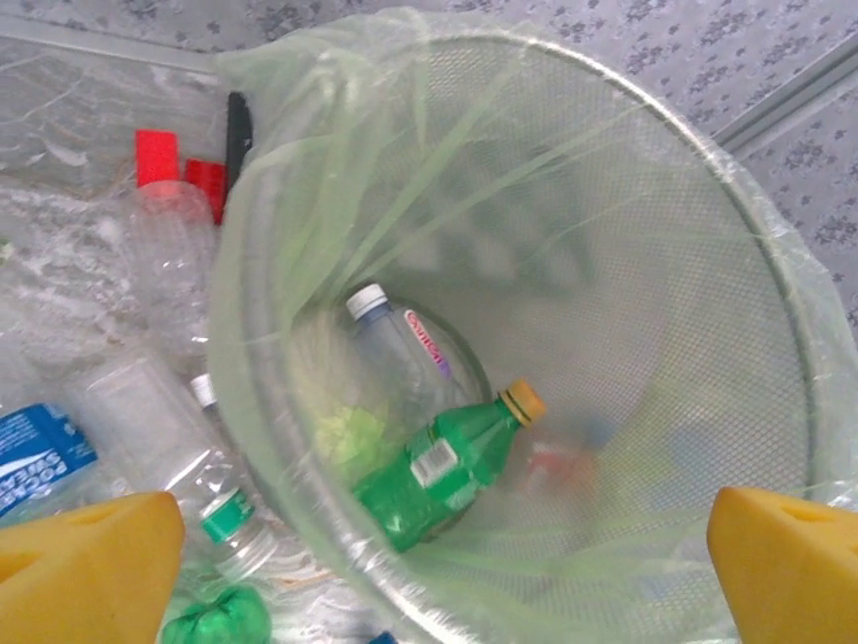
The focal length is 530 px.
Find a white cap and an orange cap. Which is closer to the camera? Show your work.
White cap: pixel (366, 301), depth ≈ 42.5 cm
Orange cap: pixel (524, 400), depth ≈ 37.2 cm
Comparison: 37.2 < 42.5
Answer: orange cap
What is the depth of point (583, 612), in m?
0.234
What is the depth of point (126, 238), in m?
0.407
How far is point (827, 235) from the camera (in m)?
0.690
